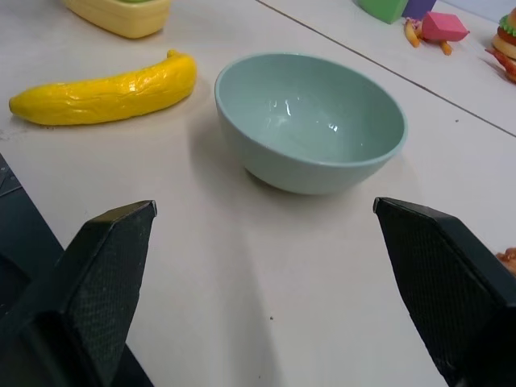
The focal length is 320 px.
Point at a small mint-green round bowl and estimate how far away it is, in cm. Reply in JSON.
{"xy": [310, 121], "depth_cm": 26.6}
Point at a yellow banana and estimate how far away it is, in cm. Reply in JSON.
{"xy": [104, 88], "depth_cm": 22.8}
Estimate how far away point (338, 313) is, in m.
0.177
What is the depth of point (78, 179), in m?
0.210
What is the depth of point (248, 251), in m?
0.197
